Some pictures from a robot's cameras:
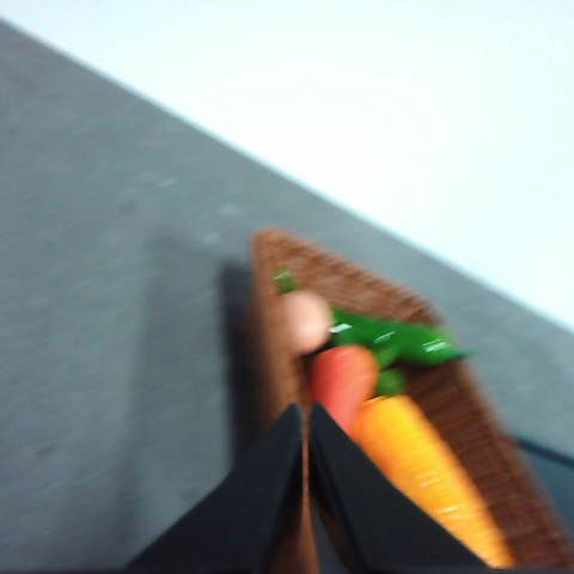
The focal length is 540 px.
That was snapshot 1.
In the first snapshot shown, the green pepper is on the right.
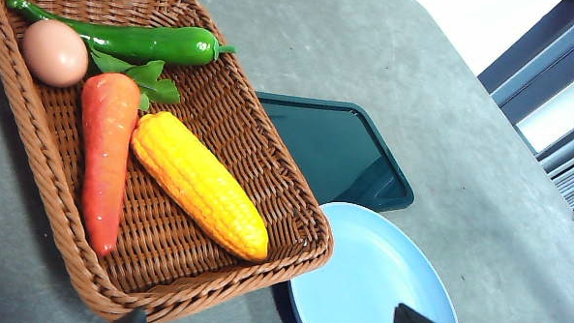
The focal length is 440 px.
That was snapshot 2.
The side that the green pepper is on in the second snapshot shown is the left.
